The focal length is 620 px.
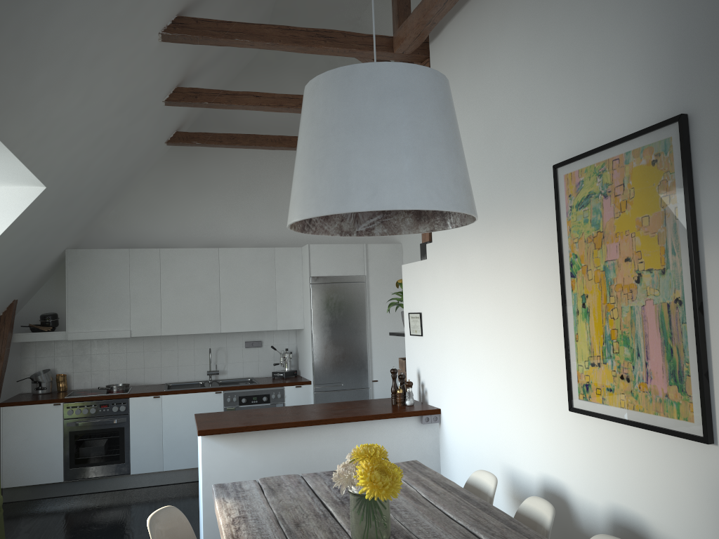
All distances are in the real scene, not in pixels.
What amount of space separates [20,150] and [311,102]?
222cm

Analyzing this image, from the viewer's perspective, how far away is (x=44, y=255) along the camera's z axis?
5695 millimetres

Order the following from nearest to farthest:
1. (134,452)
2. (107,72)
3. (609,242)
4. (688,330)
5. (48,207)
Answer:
(688,330), (609,242), (107,72), (48,207), (134,452)

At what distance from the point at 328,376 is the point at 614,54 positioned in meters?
4.65

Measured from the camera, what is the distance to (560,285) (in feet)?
9.79

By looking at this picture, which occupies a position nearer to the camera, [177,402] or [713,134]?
[713,134]

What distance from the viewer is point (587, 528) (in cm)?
287

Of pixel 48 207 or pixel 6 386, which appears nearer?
pixel 48 207

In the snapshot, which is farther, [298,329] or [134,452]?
[298,329]

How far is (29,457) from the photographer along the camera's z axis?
5.75 metres

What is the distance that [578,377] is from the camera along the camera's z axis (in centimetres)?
288

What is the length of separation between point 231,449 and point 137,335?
275cm

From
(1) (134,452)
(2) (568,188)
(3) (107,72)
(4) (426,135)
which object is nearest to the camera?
(4) (426,135)

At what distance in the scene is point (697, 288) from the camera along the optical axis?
2214 millimetres

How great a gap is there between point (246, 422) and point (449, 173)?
2.72 meters

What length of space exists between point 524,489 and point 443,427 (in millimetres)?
1061

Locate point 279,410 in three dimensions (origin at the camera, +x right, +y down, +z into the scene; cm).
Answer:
(-60, 105, 463)

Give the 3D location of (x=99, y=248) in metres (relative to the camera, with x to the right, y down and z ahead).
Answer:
(-2.82, -0.22, 6.75)

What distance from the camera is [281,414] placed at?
14.6 ft

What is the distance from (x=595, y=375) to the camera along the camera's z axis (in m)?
2.76

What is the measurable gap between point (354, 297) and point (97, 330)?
8.63 ft

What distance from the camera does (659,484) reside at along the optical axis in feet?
8.00

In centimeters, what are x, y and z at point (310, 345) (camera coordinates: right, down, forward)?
(-51, 80, 655)
